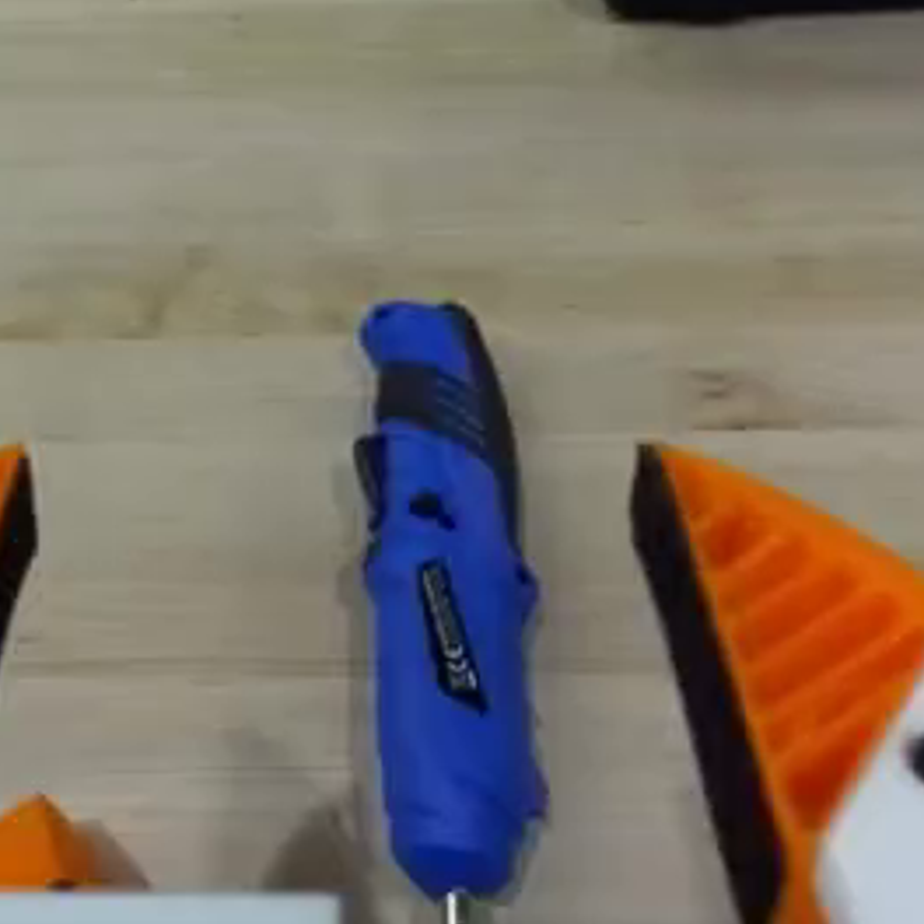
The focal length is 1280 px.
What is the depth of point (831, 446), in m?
0.462
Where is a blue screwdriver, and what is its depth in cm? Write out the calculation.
Position in the image: (449, 575)
Opposite edges: (377, 648), (523, 636)
Size in the image = √((523 − 377)² + (648 − 636)²) = 146 px
Real size ≈ 4.6 cm
Distance from the camera = focal length × real size / size in the image = 1280 × 4.6 / 146 = 40.3 cm
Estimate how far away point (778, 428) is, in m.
0.466
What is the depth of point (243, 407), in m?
0.485
